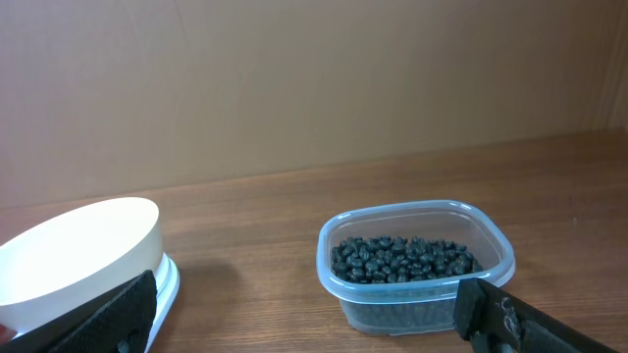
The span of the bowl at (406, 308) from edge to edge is 15.2 centimetres.
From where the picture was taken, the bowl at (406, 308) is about 25.2 centimetres away.
